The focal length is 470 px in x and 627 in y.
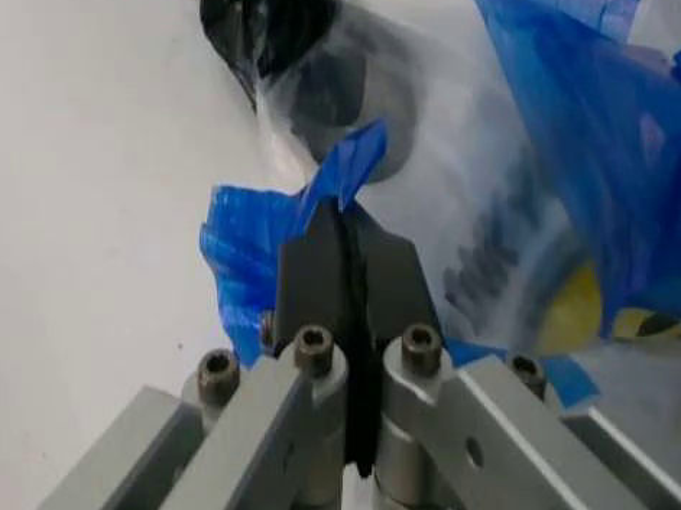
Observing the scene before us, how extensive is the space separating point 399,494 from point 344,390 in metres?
0.023

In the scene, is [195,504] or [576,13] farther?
[576,13]

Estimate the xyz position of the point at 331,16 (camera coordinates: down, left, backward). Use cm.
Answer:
(-8.4, 0.4, -21.5)

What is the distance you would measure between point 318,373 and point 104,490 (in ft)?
0.131

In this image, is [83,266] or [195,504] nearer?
[195,504]

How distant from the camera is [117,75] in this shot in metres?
0.244

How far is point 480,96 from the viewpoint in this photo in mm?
215

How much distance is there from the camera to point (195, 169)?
242mm

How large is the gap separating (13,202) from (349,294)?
0.234 metres

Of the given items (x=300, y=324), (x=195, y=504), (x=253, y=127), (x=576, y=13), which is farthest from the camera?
(x=253, y=127)

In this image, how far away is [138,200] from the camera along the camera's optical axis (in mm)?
243

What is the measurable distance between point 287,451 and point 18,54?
0.268 metres

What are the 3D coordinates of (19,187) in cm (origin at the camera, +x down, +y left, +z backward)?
(-2.9, 18.2, -24.6)

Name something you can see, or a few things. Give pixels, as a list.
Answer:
- bag (589,149)

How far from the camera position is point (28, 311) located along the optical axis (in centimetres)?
24.5

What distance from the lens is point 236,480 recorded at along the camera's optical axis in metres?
0.065

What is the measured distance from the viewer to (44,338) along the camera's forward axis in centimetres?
24.5

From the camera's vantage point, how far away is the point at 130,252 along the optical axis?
243 millimetres
